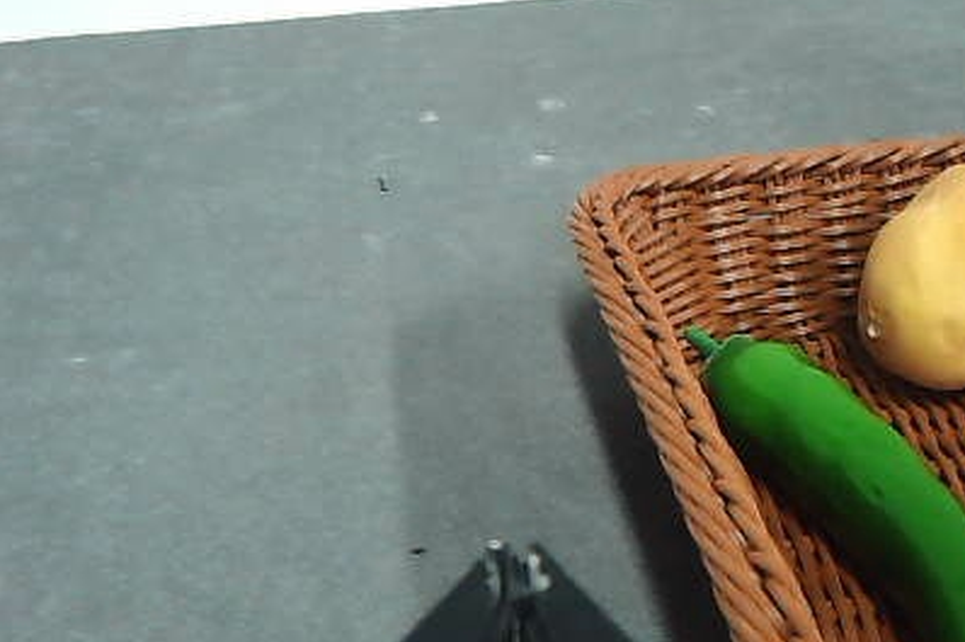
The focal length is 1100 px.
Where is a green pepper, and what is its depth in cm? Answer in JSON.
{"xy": [828, 454], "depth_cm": 27.3}
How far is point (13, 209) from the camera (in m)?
0.50
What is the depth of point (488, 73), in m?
0.63
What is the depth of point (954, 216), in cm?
31.0
